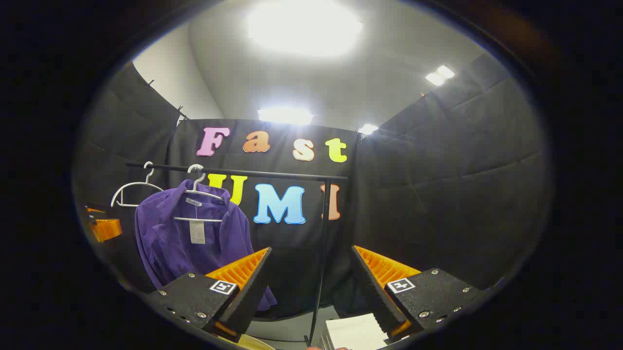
| sensor-to-point at (x=345, y=145) distance | 1.4 m |
| closer: the point at (x=249, y=108) or the point at (x=334, y=248) | The point at (x=334, y=248) |
| the point at (x=378, y=69) observed depth | 1.7 m |
| which farther the point at (x=425, y=85) or the point at (x=294, y=111) | The point at (x=294, y=111) |
| the point at (x=374, y=111) depth from viewpoint | 2.9 m |
| distance the point at (x=334, y=248) to the point at (x=249, y=108) | 3.2 m |
